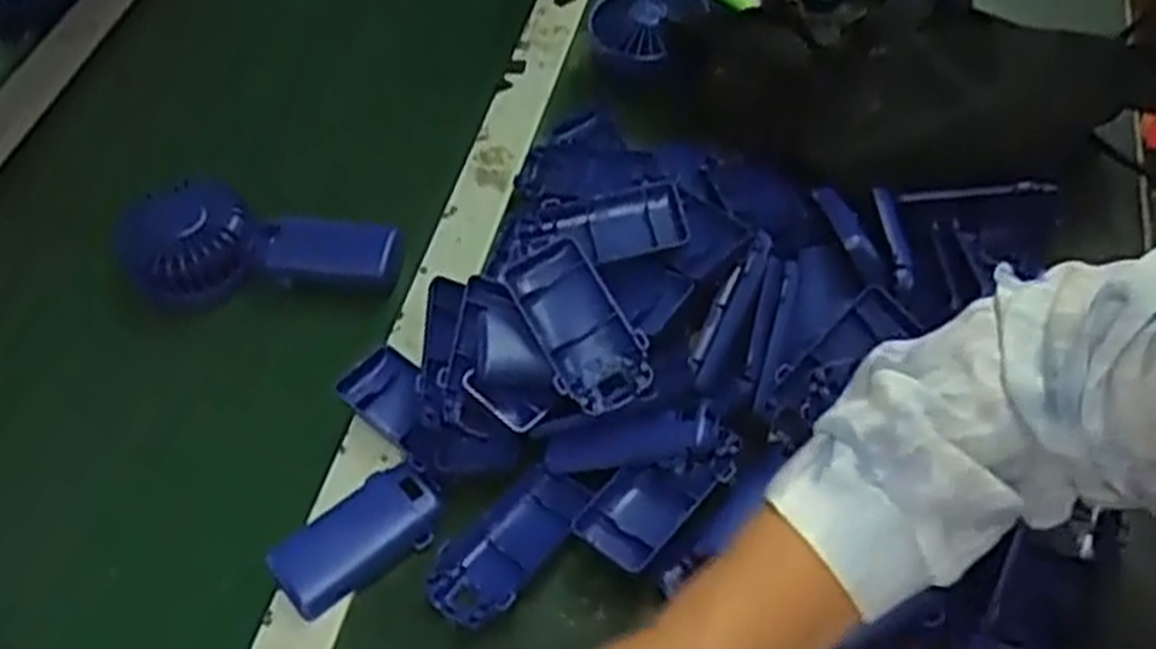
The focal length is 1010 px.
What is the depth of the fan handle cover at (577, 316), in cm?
53.4
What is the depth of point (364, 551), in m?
0.531
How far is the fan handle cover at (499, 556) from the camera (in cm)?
52.9
